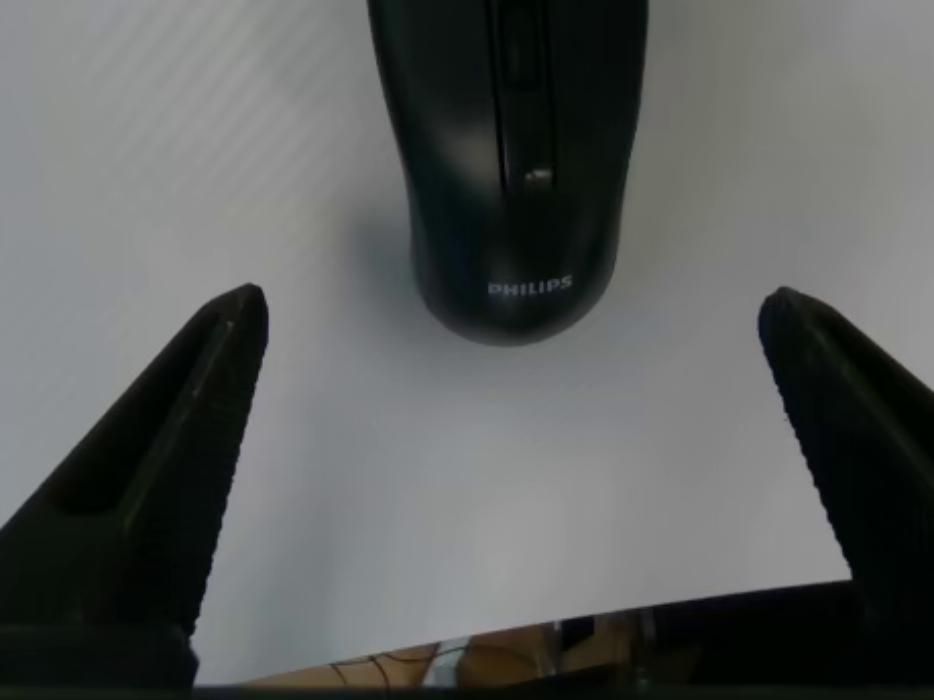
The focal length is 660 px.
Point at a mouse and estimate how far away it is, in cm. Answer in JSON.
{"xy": [507, 41], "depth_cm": 13.1}
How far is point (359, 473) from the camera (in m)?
0.23
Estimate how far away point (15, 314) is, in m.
0.19
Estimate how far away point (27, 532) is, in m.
0.07
